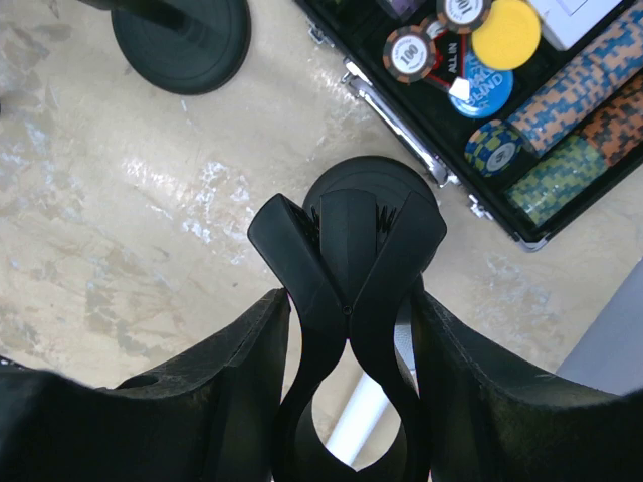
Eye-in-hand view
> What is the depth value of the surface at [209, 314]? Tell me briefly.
Close to 17.2 inches.
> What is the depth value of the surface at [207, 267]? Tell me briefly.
Close to 16.6 inches.
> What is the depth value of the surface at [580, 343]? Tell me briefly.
Close to 15.8 inches.
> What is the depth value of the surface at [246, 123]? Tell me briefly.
Close to 15.0 inches.
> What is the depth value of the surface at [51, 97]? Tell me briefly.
Close to 15.5 inches.
